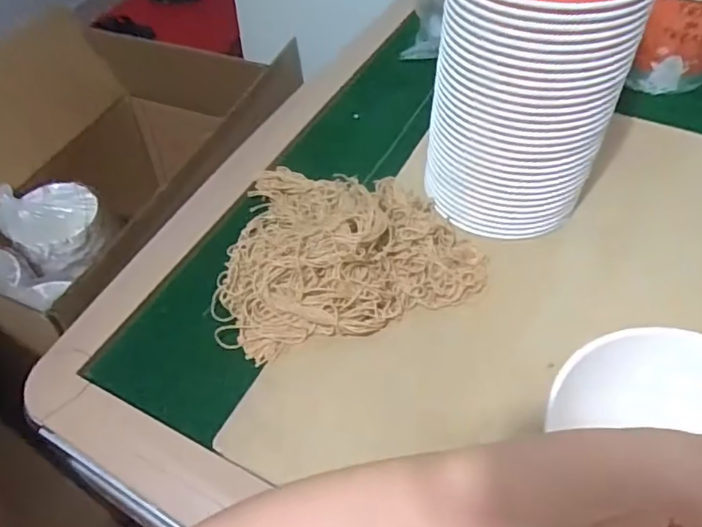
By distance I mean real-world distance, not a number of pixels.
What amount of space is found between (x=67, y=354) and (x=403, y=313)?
0.299 metres

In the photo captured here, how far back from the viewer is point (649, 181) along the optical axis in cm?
66.9

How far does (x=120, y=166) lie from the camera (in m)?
1.297

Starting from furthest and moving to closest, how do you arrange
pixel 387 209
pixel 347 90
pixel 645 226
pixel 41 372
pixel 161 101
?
pixel 161 101 > pixel 347 90 > pixel 645 226 > pixel 387 209 > pixel 41 372

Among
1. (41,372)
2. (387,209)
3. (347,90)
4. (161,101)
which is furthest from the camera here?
(161,101)

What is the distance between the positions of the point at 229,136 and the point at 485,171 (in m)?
0.444

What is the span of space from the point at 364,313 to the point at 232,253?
0.156 metres

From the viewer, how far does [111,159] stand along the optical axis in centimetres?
126.4

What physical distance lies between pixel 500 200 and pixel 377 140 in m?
0.212

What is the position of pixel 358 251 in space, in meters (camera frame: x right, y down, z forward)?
(0.006, -0.010, 0.524)

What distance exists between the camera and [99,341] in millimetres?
514

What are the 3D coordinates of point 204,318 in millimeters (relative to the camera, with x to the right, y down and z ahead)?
(-138, 51, 540)

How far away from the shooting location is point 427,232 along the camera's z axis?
54.6cm

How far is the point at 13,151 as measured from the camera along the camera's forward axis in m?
1.351

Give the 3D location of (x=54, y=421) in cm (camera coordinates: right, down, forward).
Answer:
(-24.1, 12.8, 46.4)

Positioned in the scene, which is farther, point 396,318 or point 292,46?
point 292,46

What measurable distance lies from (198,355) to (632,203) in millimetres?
496

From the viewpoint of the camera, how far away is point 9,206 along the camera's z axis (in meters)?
1.047

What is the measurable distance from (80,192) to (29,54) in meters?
0.516

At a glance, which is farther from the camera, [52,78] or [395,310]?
[52,78]

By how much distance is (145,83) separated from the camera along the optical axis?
1.281 meters

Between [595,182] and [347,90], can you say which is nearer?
[595,182]

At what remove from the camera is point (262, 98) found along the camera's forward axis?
0.916 m
